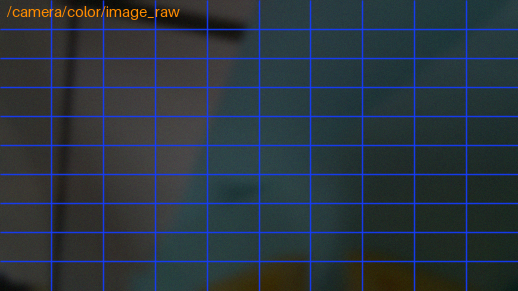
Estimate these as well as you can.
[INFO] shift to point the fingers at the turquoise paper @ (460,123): right by 1.9 cm, then up by 2.8 cm
